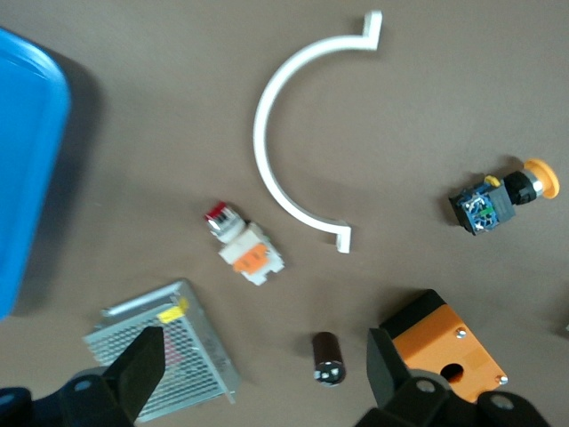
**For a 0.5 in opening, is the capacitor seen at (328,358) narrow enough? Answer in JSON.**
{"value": false}

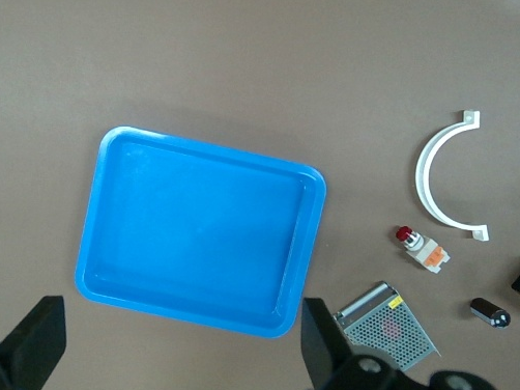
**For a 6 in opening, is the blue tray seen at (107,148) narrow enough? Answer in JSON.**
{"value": false}

